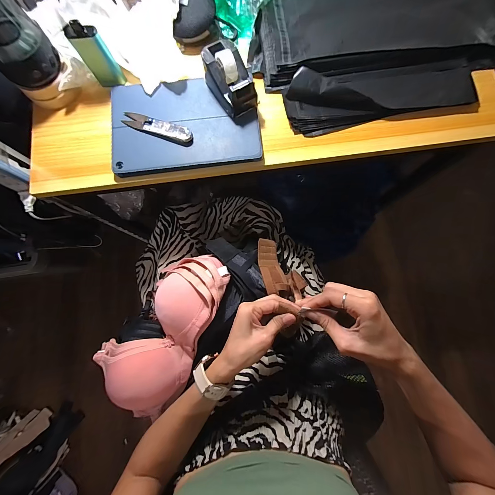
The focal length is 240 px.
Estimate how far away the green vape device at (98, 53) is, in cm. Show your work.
Endpoints: (71, 20), (118, 86)
True span ≈ 12.7 cm
Span in the image = √((118 - 71)² + (86 - 20)²) = 81 px
Depth = focal length × true span / span in the image = 240 × 12.7 / 81 = 37.6 cm
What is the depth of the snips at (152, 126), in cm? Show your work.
Endpoints: (123, 114), (193, 137)
True span ≈ 11.8 cm
Span in the image = √((193 - 123)² + (137 - 114)²) = 74 px
Depth = focal length × true span / span in the image = 240 × 11.8 / 74 = 38.3 cm
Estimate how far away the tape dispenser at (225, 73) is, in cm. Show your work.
Endpoints: (209, 44), (246, 112)
True span ≈ 12.2 cm
Span in the image = √((246 - 209)² + (112 - 44)²) = 77 px
Depth = focal length × true span / span in the image = 240 × 12.2 / 77 = 38.0 cm
